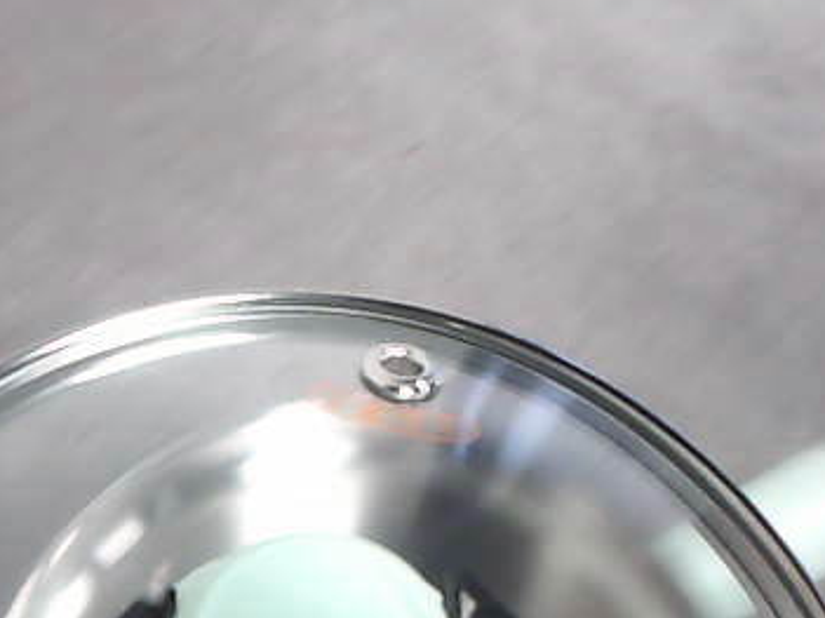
* **the small steam vent width:** 1.2 centimeters
